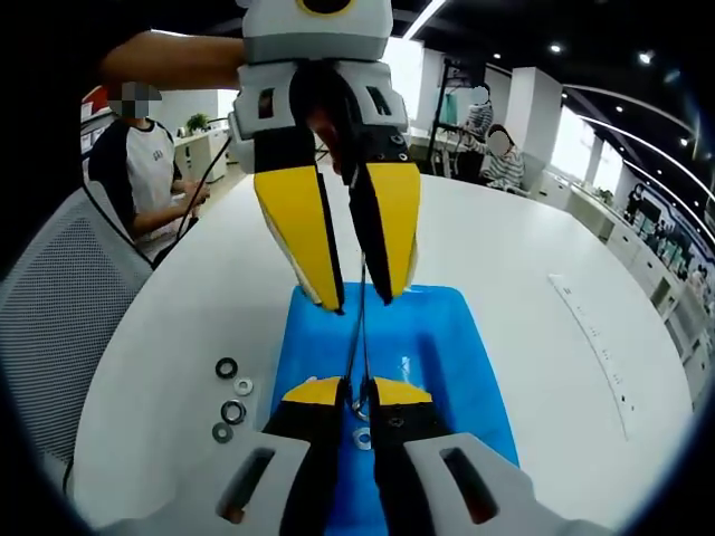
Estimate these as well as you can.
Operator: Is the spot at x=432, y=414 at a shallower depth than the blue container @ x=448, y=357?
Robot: Yes
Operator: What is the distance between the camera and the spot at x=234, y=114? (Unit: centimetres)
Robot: About 7.3 centimetres from the camera.
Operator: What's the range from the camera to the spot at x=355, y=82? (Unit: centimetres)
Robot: Estimated at 8.7 centimetres.
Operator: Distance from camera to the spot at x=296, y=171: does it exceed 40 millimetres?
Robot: Yes
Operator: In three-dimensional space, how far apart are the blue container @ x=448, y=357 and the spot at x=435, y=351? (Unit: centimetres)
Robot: It comes to 1.9 centimetres.
